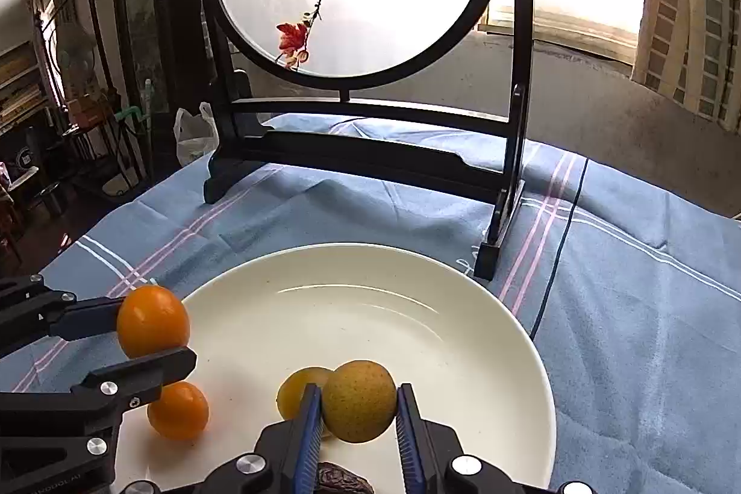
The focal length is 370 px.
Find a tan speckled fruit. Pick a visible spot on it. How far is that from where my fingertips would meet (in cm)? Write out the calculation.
Where the fingertips would meet: at (363, 403), depth ≈ 12.9 cm
Tan speckled fruit: at (358, 395), depth ≈ 11.2 cm
Ahead = object depth - fingertip depth = 11.2 - 12.9 = -1.7 cm
Right of the fingertips ≈ -0.2 cm
Down from the fingertips ≈ -0.7 cm
Straight-line distance = √(ahead² + right² + down²) = √((-1.7)² + (-0.2)² + (-0.7)²) = 1.8 cm
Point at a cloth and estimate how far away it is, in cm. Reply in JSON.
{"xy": [659, 436], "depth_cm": 17.1}
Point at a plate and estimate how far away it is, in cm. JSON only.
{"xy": [325, 305], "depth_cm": 26.7}
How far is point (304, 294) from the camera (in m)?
0.272
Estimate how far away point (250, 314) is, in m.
0.264
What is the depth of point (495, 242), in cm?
28.6
